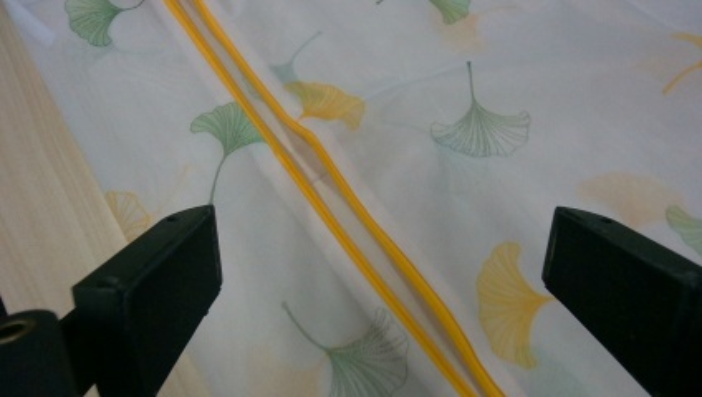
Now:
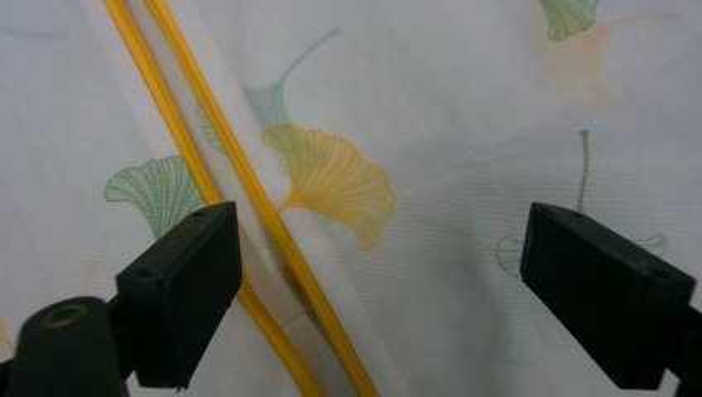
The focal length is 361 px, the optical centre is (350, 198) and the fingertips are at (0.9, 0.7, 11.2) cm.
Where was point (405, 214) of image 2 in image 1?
[372, 118]
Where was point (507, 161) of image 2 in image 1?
[427, 82]
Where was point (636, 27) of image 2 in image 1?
[493, 13]
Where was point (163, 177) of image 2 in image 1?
[226, 114]
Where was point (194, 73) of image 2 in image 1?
[239, 60]
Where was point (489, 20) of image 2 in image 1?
[408, 18]
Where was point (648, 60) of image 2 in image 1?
[503, 28]
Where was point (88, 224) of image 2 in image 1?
[181, 146]
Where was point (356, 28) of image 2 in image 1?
[331, 30]
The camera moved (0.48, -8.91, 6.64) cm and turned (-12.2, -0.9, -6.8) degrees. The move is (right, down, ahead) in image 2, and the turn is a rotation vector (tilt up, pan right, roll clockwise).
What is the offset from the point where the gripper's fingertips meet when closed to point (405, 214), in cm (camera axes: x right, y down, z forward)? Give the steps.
In image 1: (372, 118)
Lens distortion: small
Corrected for the turn = (372, 118) rotated by (12.2, 0.9, 6.8) degrees = (394, 36)
Shift in y = 36 - 214 = -178 px
Pixels from centre = 36 - 198 = -162 px
Depth = (focal length * move down - pixels from centre * move ahead) / shift = (361 * (-8.91) - (-162) * 6.64) / (-178) = (-3216.51 - (-1075.68)) / (-178) = -2140.83 / (-178) = 12.0 cm
Right of the camera = (x - centre x) * depth / focal length = (405 - 350) * 12.0 / 361 = 1.8 cm
Down from the camera = (y - centre y) * depth / focal length = (214 - 198) * 12.0 / 361 = 0.5 cm
From the fingertips = (right, down, depth) - fingertips = (1.8, 0.5, 12.0) - (0.9, 0.7, 11.2) = (0.9, -0.2, 0.8) cm
Between the fingers? maybe
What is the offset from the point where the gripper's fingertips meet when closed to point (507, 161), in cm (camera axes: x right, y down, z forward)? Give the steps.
In image 1: (427, 82)
Lens distortion: small
Corrected for the turn = (427, 82) rotated by (12.2, 0.9, 6.8) degrees = (460, 1)
Shift in y = 1 - 161 = -160 px
Pixels from centre = 1 - 198 = -197 px
Depth = (focal length * move down - pixels from centre * move ahead) / shift = (361 * (-8.91) - (-197) * 6.64) / (-160) = (-3216.51 - (-1308.08)) / (-160) = -1908.43 / (-160) = 11.9 cm
Right of the camera = (x - centre x) * depth / focal length = (507 - 350) * 11.9 / 361 = 5.2 cm
Down from the camera = (y - centre y) * depth / focal length = (161 - 198) * 11.9 / 361 = -1.2 cm
From the fingertips = (right, down, depth) - fingertips = (5.2, -1.2, 11.9) - (0.9, 0.7, 11.2) = (4.3, -1.9, 0.7) cm
Between the fingers? maybe
